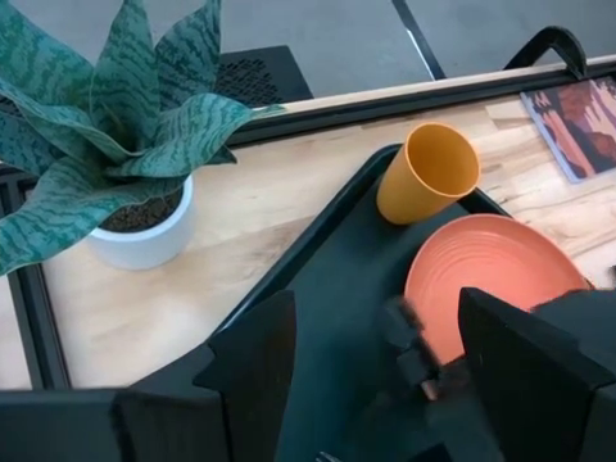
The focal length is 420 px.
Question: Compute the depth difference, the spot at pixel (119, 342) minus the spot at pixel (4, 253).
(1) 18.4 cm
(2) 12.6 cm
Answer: (1)

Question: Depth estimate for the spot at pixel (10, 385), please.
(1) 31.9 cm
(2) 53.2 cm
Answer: (1)

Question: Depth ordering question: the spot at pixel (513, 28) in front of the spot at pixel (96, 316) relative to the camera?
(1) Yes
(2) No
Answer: (2)

